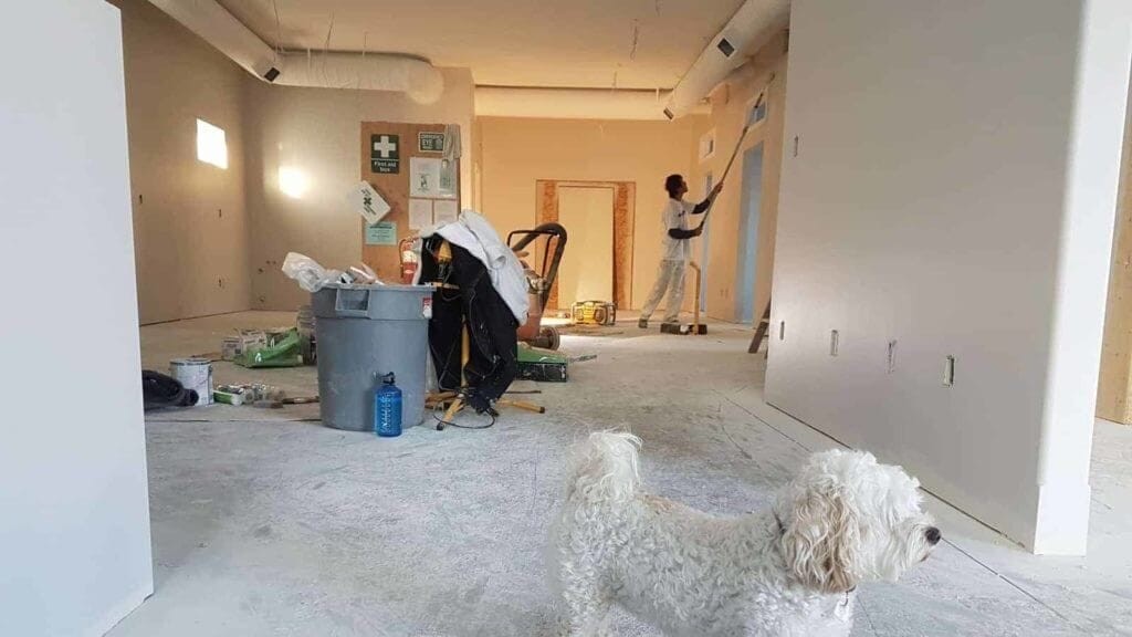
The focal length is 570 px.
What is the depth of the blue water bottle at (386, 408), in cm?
251.2
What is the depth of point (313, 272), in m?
2.49
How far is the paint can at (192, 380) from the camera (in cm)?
300.3
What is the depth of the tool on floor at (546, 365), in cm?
386.7
